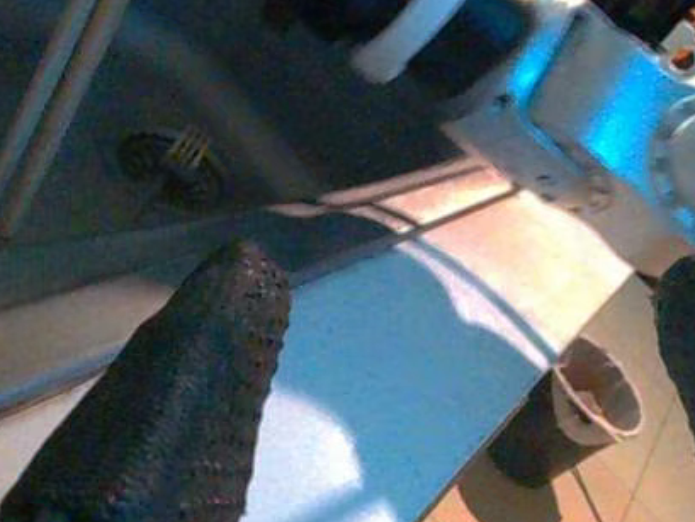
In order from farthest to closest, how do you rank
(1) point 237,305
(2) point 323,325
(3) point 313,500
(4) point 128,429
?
(2) point 323,325 > (3) point 313,500 > (1) point 237,305 > (4) point 128,429

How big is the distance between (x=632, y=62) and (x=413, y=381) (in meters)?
0.122

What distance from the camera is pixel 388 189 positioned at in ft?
0.841

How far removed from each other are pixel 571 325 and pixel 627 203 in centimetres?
5.4

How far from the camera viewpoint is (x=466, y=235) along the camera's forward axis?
0.870ft

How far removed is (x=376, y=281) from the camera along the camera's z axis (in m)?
0.221

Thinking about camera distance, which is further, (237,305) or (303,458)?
(303,458)

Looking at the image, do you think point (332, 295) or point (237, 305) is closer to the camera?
point (237, 305)

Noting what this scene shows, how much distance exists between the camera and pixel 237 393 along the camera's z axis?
0.080 meters

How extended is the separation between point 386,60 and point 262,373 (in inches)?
5.13

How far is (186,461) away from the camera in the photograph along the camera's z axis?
6.6cm

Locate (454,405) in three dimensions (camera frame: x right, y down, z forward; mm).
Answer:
(32, 43, 205)

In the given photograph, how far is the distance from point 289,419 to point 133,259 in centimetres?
5.5

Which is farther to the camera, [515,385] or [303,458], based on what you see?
[515,385]

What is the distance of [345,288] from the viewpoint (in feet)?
0.690

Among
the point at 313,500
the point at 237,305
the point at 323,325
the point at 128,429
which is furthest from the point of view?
the point at 323,325

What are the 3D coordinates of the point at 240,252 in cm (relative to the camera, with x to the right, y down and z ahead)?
(-1.4, -0.1, 9.5)

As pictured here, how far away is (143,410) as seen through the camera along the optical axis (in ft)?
0.217

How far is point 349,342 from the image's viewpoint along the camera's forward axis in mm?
197

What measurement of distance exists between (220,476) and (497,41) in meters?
0.170

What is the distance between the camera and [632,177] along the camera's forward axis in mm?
223

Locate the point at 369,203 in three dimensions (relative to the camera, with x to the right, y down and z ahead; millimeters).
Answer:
(8, -20, 243)
